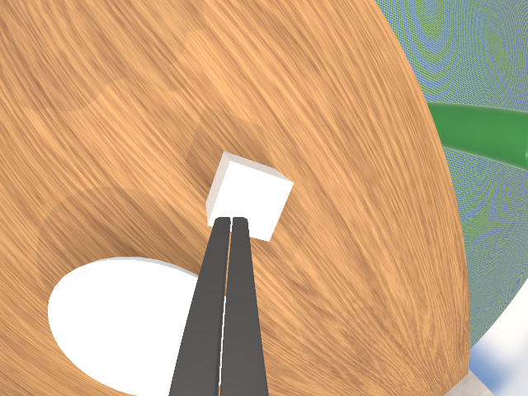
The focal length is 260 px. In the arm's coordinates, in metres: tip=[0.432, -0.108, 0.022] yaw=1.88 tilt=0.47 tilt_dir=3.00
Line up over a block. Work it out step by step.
Block: pixel (247, 195)
Spot straight below the gripper: (223, 193)
Offset right in the picture: about 0.013 m
Offset up in the picture: about -0.002 m
Picture right, in the arm's axes = (cos(yaw), sin(yaw)) = (cos(1.88), sin(1.88)) = (-0.304, 0.953)
Picture up, in the arm's axes = (-sin(yaw), cos(yaw)) = (-0.953, -0.304)
Move = offset right * picture right + offset up * picture up = 0.013 * (-0.304, 0.953) + (-0.002) * (-0.953, -0.304) = (-0.002, 0.013) m
New position = tip + move = (0.432, -0.108) + (-0.002, 0.013) = (0.430, -0.095) m
Distance to move = sqrt((-0.002)^2 + 0.013^2) = 0.013 m
Lined up already (within 0.02 m)? 0.013 < 0.02, so yes
